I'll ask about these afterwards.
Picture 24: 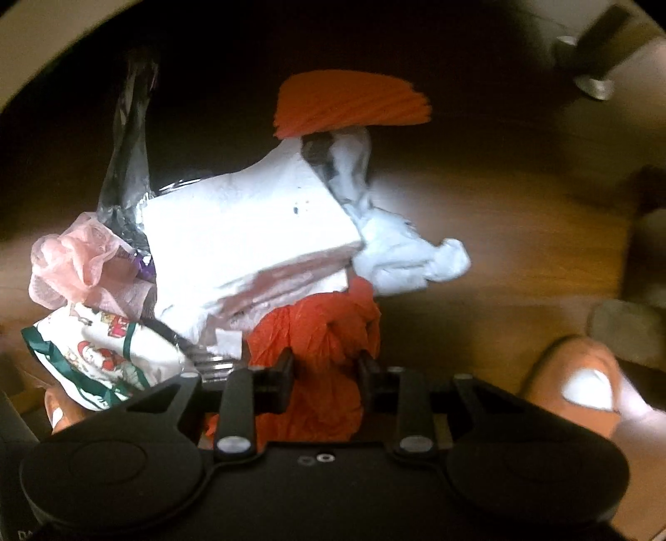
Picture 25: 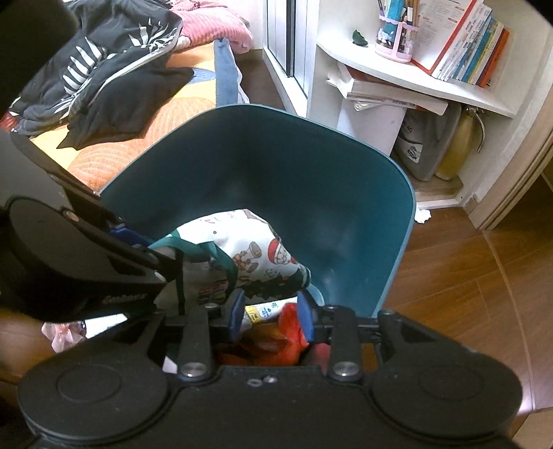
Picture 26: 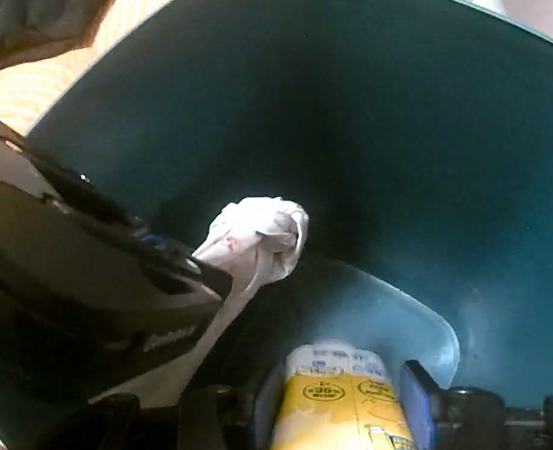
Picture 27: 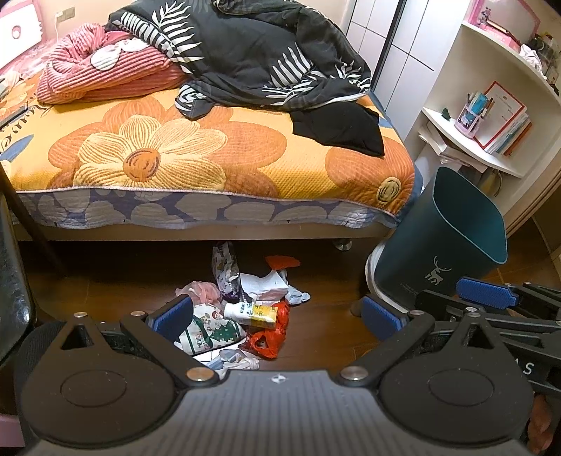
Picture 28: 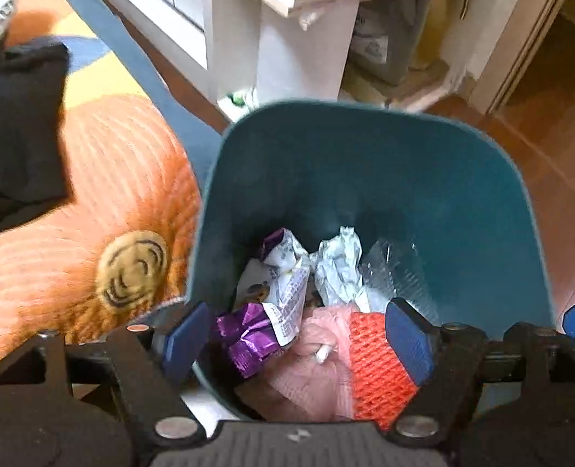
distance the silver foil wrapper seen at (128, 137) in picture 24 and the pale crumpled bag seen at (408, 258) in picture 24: 0.230 meters
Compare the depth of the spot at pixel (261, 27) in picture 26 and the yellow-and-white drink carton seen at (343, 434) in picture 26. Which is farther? the spot at pixel (261, 27) in picture 26
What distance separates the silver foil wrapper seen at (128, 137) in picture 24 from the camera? 0.187 meters
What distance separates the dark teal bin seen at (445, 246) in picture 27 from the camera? 0.439 meters
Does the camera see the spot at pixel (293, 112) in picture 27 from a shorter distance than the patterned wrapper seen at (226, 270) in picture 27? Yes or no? yes
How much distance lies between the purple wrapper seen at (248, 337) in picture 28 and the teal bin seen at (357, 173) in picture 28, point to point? 0.177 meters
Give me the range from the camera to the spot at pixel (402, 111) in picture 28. 0.300 meters
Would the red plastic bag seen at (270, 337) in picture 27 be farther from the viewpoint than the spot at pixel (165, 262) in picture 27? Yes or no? no
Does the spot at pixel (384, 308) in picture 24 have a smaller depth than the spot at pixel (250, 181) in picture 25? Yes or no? yes
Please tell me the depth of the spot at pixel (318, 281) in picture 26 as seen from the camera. 0.389 meters
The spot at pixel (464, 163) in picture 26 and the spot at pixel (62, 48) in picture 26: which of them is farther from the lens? the spot at pixel (62, 48) in picture 26
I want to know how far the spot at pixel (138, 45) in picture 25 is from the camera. 0.383 meters
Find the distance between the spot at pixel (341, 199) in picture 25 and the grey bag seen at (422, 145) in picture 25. 0.558 meters
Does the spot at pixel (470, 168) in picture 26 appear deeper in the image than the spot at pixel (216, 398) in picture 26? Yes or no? yes
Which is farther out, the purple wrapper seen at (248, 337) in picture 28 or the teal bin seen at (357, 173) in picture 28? the teal bin
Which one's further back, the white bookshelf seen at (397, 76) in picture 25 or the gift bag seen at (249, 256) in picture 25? the white bookshelf
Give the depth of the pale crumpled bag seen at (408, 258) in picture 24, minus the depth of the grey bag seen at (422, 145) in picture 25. -0.439 meters
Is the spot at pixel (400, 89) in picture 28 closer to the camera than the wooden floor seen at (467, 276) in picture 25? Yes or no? no
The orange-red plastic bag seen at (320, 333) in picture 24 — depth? 0.132 meters
